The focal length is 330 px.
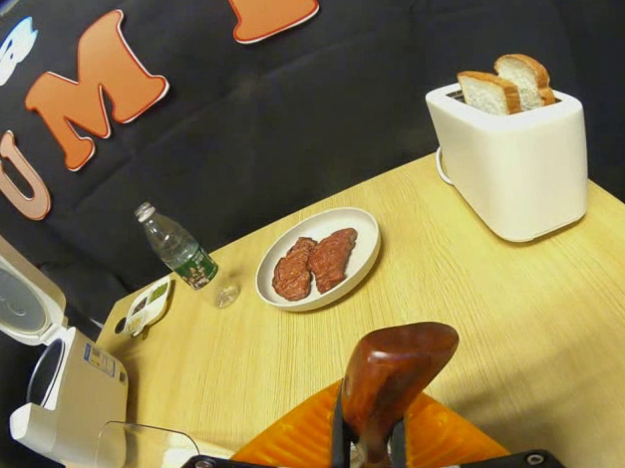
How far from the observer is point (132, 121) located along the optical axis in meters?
0.54

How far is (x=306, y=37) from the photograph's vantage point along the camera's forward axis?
18.14 inches

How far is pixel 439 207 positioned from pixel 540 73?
0.852 feet

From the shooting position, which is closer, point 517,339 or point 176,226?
point 517,339

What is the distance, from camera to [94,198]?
2.105ft

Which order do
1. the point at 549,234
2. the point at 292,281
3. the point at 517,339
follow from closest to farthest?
the point at 517,339
the point at 549,234
the point at 292,281

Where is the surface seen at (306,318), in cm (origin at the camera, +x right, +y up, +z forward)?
(-1.0, -11.8, 38.4)

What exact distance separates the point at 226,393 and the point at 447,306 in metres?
0.29

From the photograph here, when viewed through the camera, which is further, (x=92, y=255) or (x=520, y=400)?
(x=92, y=255)

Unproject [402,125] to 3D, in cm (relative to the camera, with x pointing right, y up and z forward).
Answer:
(16.5, 23.7, 56.2)

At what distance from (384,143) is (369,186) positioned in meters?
0.10

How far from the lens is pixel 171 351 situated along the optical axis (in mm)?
476

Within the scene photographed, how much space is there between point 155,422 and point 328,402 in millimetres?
418

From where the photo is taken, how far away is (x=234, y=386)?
1.133 feet

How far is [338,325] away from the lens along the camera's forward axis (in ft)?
1.14

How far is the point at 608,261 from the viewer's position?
0.693 ft

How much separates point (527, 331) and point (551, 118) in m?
0.21

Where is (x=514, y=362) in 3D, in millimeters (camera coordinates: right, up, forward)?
(162, -122, 204)

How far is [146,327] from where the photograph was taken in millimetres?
597

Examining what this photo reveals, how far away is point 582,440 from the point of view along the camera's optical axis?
114 mm

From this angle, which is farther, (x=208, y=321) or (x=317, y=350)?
(x=208, y=321)

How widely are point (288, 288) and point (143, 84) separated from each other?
20.52 inches

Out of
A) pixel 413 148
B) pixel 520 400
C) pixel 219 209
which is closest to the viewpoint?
pixel 520 400
